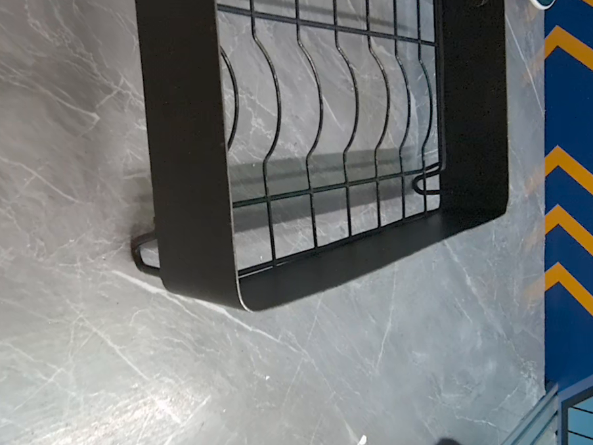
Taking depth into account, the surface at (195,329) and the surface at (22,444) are 9 cm apart.
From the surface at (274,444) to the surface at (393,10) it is 31 cm.
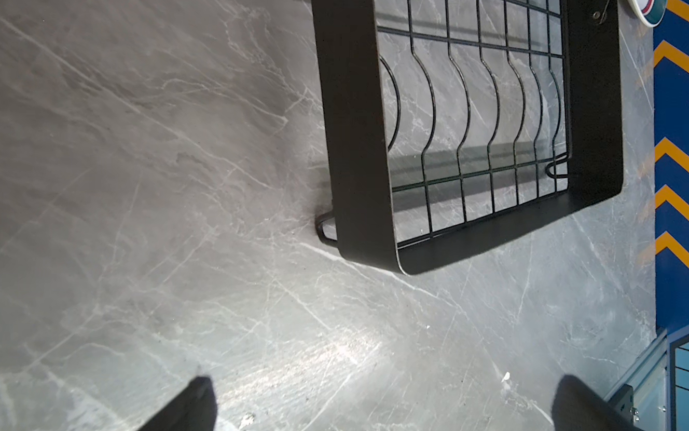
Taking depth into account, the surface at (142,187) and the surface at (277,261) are 7 cm apart.
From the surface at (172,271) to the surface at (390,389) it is 16 cm.
